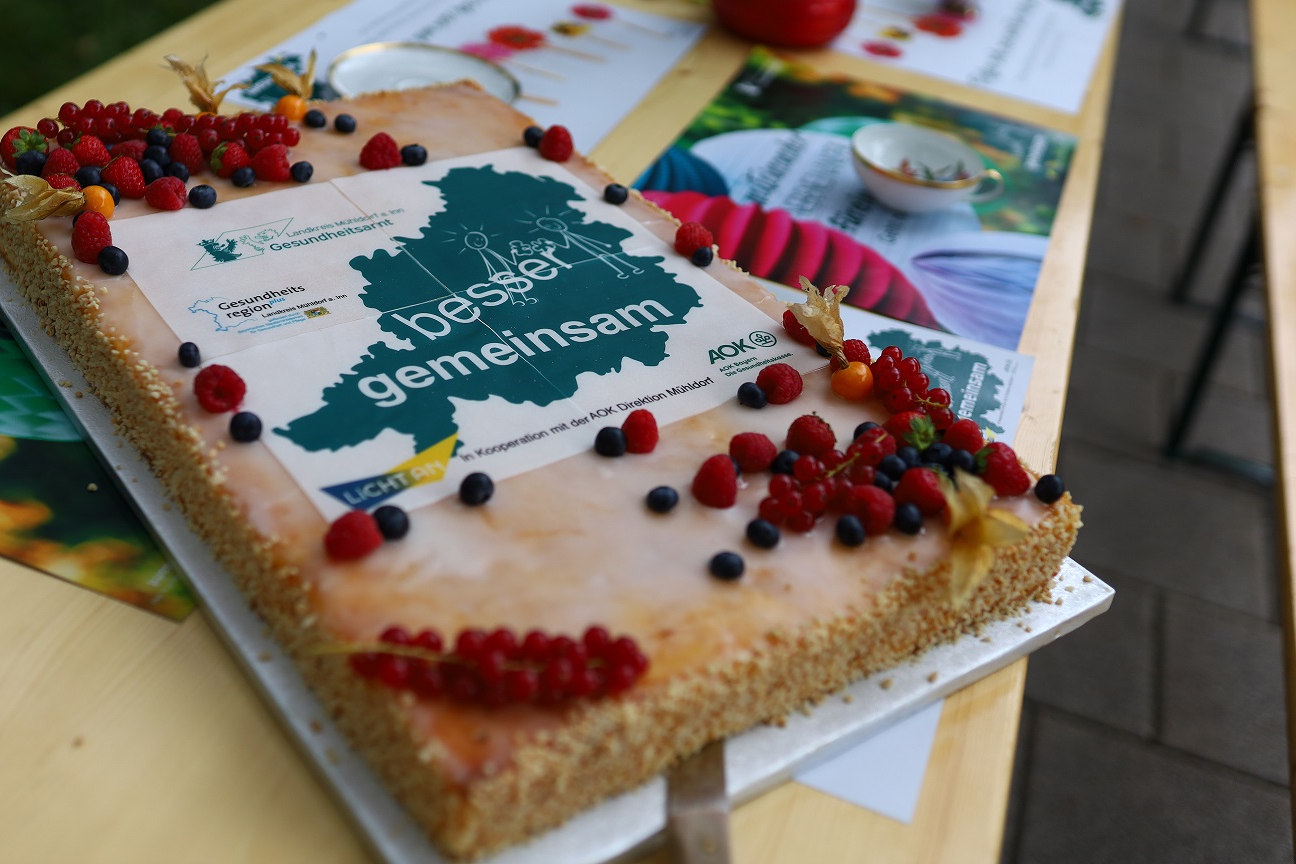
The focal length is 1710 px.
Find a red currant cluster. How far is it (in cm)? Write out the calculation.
Position in the image: (503, 666)
Endpoints: (350, 663), (644, 669)
Apparent size = sqrt((644 - 350)**2 + (669 - 663)**2) = 294 px
True size ~ 11.0 cm
Depth = focal length * true size / apparent size = 1710 * 11.0 / 294 = 64.0 cm
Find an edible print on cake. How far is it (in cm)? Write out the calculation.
Position in the image: (470, 326)
Endpoints: (166, 317), (770, 317)
Apparent size = 770 - 166 = 604 px
True size ~ 28.3 cm
Depth = focal length * true size / apparent size = 1710 * 28.3 / 604 = 80.1 cm
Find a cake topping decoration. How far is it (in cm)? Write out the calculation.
Position in the image: (976, 532)
Endpoints: (965, 602), (976, 476)
Apparent size = sqrt((976 - 965)**2 + (602 - 476)**2) = 126 px
True size ~ 5.2 cm
Depth = focal length * true size / apparent size = 1710 * 5.2 / 126 = 70.6 cm
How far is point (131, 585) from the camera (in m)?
0.73
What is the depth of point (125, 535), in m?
0.75
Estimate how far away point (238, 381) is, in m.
0.74
